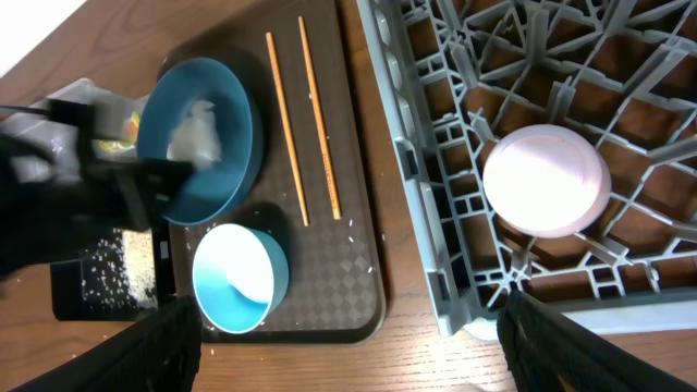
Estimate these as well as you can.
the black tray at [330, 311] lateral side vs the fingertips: Left
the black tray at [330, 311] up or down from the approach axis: Down
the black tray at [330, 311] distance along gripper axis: 22.4 centimetres
